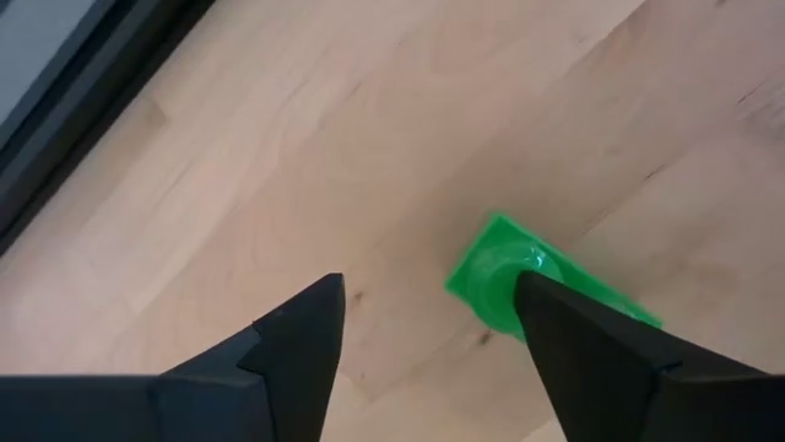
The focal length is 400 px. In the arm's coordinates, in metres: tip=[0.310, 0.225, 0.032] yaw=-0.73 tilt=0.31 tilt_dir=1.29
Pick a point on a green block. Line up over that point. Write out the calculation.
Green block: pixel (491, 278)
Going straight down, the gripper lands at: (437, 272)
Gap right in the picture ≈ 0.016 m
Gap up in the picture ≈ 0.003 m
Picture right, in the arm's axes = (cos(yaw), sin(yaw)) = (cos(-0.73), sin(-0.73)) = (0.745, -0.667)
Picture up, in the arm's axes = (-sin(yaw), cos(yaw)) = (0.667, 0.745)
Move = gap right × picture right + gap up × picture up = 0.016 × (0.745, -0.667) + 0.003 × (0.667, 0.745) = (0.014, -0.008) m
Goal = tip + move = (0.310, 0.225) + (0.014, -0.008) = (0.324, 0.217) m
Distance to move = √(0.014² + (-0.008)²) = 0.016 m
Already lined up (within 0.02 m)? 0.016 < 0.02, so yes
